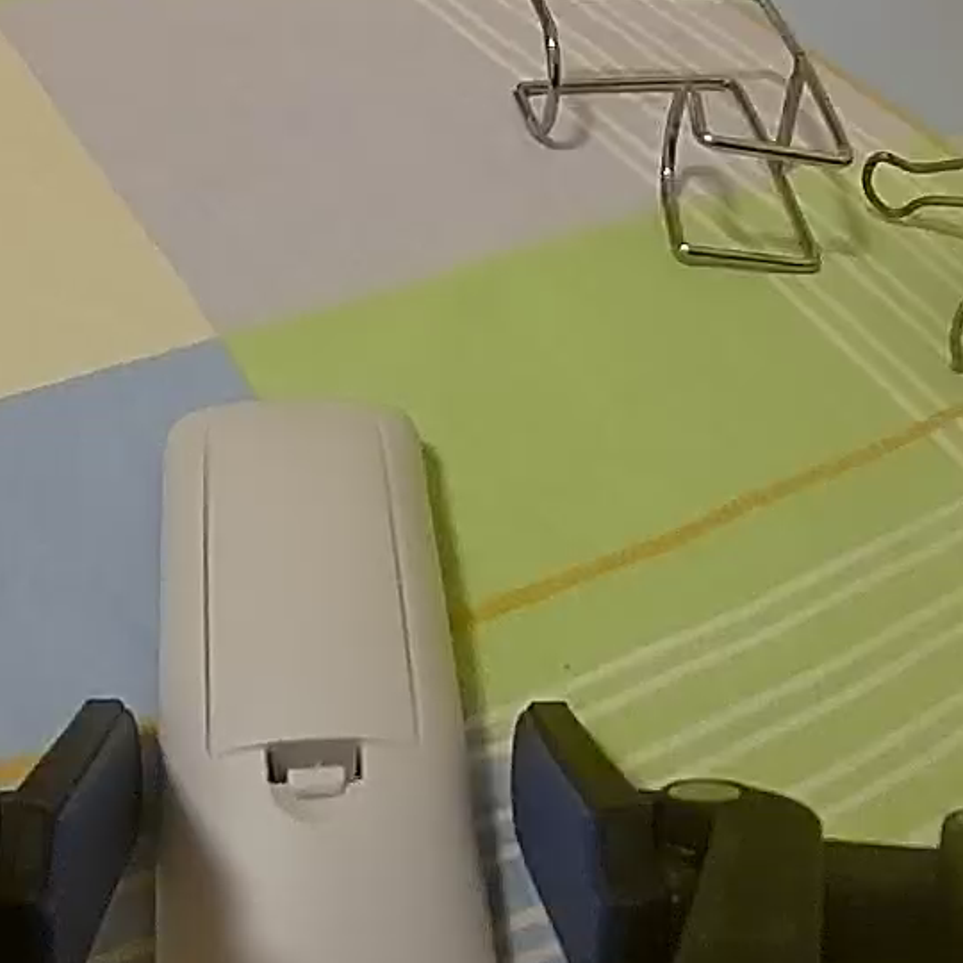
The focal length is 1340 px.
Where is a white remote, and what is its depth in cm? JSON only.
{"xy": [307, 708], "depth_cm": 15.2}
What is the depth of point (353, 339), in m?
0.23
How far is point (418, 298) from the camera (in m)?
0.24
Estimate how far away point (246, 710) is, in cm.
15.3
